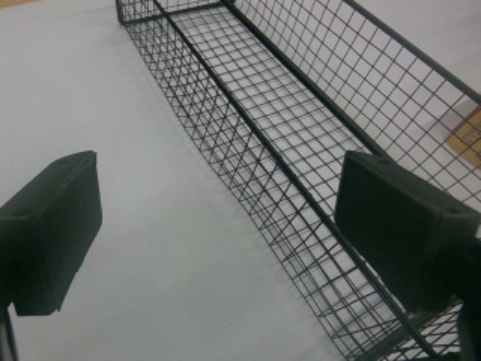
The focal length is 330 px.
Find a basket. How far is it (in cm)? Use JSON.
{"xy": [296, 84], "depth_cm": 32.0}
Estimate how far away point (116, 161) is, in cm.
25.8
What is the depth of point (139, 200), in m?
0.241
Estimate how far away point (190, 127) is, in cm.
28.0
